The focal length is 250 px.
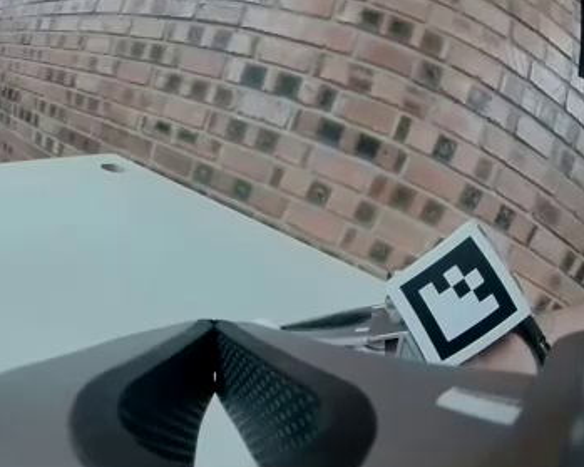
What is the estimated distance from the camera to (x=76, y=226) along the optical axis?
0.25 meters

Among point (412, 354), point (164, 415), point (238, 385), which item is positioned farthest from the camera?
point (412, 354)

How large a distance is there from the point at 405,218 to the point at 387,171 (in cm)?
10.2

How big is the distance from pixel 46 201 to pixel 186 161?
0.34 m

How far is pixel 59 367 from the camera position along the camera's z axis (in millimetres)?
53

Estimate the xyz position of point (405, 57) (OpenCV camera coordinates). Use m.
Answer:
(0.243, -0.323, 0.429)

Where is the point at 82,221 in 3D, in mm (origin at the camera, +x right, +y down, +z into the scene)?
(-283, -8, 267)

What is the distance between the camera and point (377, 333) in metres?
0.17

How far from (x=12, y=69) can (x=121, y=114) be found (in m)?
0.75

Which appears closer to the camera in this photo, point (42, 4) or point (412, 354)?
point (412, 354)

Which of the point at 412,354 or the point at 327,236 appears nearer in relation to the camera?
the point at 412,354

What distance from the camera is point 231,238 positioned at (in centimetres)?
43.5

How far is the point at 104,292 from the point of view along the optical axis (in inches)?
8.12

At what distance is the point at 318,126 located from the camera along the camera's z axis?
488mm

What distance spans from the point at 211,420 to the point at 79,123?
32.61 inches

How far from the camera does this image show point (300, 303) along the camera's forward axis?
36.8cm

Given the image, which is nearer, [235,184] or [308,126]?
[308,126]

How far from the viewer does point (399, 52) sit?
42.7 centimetres

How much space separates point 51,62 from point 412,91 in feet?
3.51

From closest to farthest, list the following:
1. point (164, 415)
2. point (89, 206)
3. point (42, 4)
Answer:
point (164, 415), point (89, 206), point (42, 4)

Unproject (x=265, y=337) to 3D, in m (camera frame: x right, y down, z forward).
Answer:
(-0.009, 0.042, 0.101)

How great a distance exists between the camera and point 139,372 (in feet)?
0.20
